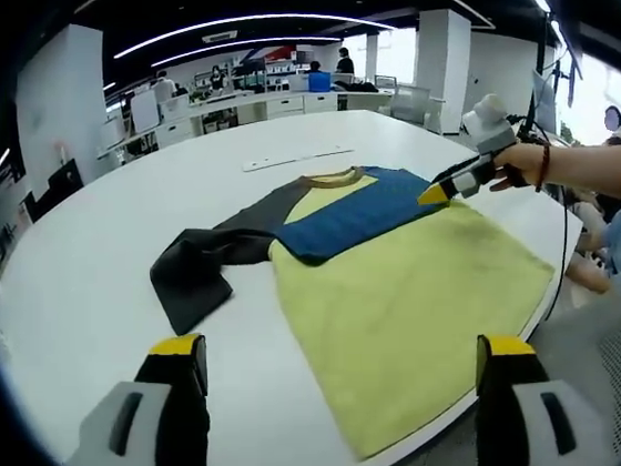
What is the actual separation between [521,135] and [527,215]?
57.7 centimetres

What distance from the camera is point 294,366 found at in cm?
18.6

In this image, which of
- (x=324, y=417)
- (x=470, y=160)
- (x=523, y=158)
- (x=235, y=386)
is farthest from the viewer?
(x=470, y=160)

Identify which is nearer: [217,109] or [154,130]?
[154,130]

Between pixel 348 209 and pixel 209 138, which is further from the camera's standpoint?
pixel 209 138

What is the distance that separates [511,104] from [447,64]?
1.504 meters

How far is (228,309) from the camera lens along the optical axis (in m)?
0.239

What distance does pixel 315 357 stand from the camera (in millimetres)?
191

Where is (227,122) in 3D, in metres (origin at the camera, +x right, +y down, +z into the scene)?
(-1.749, -2.251, 4.242)

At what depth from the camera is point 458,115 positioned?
362.3cm

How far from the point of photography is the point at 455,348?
17.5 centimetres

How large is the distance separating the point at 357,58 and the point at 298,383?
23.621 feet

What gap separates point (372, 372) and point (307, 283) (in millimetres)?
120

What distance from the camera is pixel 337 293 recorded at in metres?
0.245

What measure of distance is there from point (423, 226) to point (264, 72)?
608.5 centimetres

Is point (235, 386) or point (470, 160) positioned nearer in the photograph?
point (235, 386)

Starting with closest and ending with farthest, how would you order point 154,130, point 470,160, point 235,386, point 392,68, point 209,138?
point 235,386, point 470,160, point 209,138, point 154,130, point 392,68

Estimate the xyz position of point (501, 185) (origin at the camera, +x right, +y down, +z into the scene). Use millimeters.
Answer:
(300, -80, 276)

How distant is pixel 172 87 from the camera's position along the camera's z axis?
295.4 cm

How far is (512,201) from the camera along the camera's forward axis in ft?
1.247

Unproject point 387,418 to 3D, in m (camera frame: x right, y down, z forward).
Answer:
(0.057, 0.150, 0.137)

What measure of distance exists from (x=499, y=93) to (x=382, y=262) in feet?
17.242

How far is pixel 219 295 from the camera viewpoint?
25.1 cm
